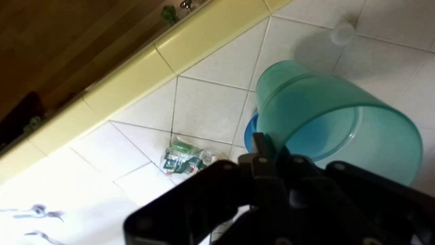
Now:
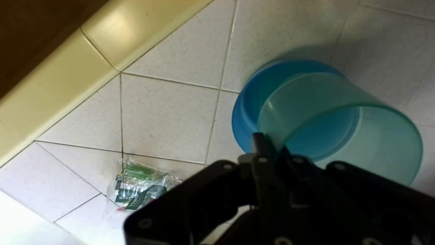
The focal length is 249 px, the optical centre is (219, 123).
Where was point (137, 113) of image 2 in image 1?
[186, 104]
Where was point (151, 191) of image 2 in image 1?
[190, 162]
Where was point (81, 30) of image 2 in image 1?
[154, 46]
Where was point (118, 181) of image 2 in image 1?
[166, 153]
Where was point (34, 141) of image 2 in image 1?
[108, 120]
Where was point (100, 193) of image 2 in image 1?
[151, 161]
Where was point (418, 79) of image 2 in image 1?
[399, 89]
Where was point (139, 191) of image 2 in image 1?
[181, 161]
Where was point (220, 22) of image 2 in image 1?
[253, 44]
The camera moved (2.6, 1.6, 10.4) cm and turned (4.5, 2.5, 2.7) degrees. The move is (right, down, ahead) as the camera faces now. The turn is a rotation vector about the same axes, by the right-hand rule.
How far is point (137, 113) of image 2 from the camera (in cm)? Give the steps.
In image 1: (186, 104)
Lens distortion: small
Corrected for the turn = (186, 104) rotated by (-4.5, -2.5, -2.7) degrees = (175, 125)
Disparity in x = 175 - 137 = 38 px
Pixels from centre = 175 - 219 = -44 px
Depth = (focal length * move right - pixels from centre * move ahead) / disparity = (249 * 2.6 - (-44) * 10.4) / 38 = (647.4 - (-457.6)) / 38 = 1105 / 38 = 29.1 cm
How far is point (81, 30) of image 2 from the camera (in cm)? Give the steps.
In image 1: (154, 46)
Lens distortion: small
Corrected for the turn = (154, 46) rotated by (-4.5, -2.5, -2.7) degrees = (141, 69)
Disparity in x = 141 - 81 = 60 px
Pixels from centre = 141 - 219 = -78 px
Depth = (focal length * move right - pixels from centre * move ahead) / disparity = (249 * 2.6 - (-78) * 10.4) / 60 = (647.4 - (-811.2)) / 60 = 1458.6 / 60 = 24.3 cm
